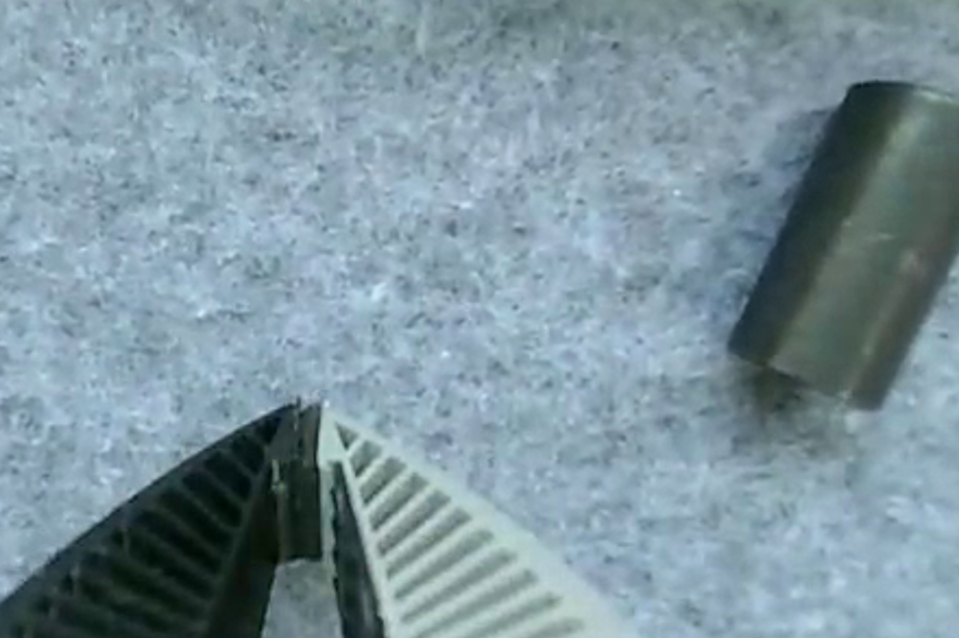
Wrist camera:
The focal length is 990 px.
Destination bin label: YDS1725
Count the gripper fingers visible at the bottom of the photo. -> There are two gripper fingers visible.
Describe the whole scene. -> A dark, cylindrical object lies at an angle on a speckled, pale blue-grey surface at the right. At the bottom, two ribbed gripper fingers, one dark and one pale, come together at their tips.
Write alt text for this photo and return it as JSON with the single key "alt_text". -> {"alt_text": "Wrist-camera view of a ribbed two-finger gripper near a dark cylinder lying on a speckled pale surface."}
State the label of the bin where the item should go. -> YDS1725
